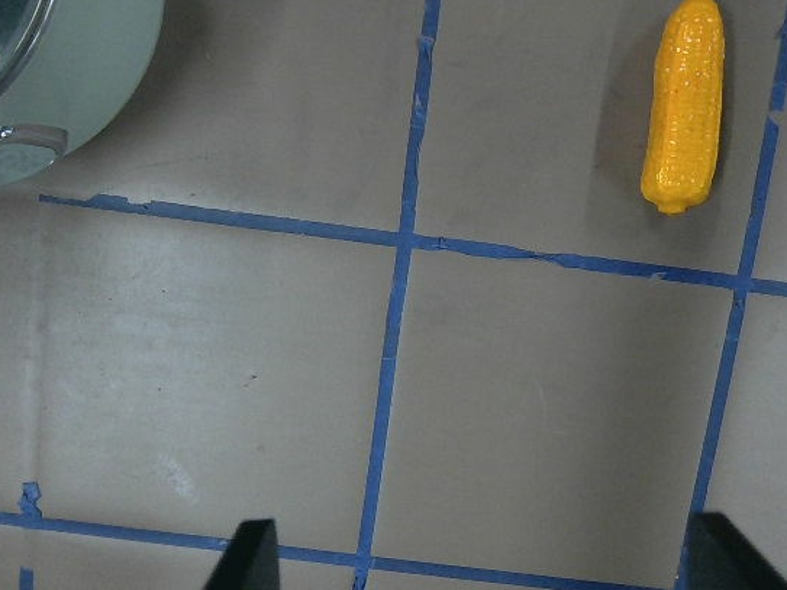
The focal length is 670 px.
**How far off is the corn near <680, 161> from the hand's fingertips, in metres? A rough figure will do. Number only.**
0.32

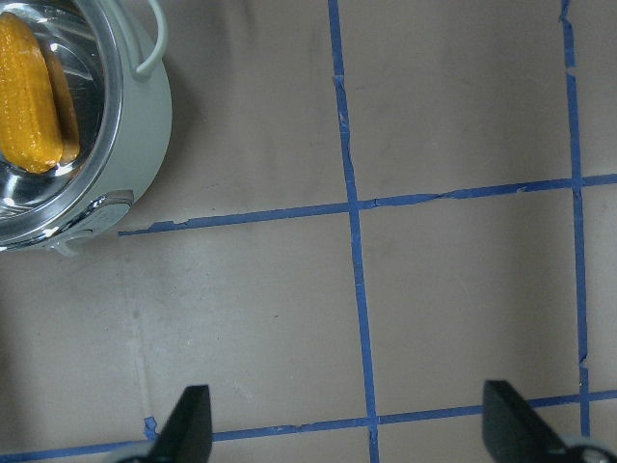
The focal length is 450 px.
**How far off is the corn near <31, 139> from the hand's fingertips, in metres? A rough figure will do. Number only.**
0.36

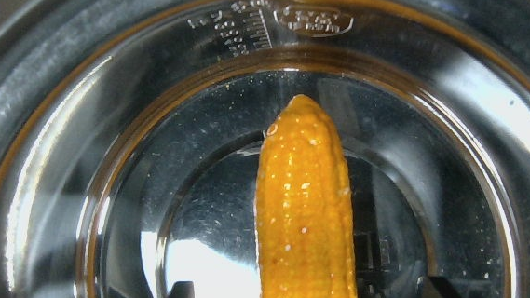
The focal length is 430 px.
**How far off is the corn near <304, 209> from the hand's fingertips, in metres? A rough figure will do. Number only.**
0.03

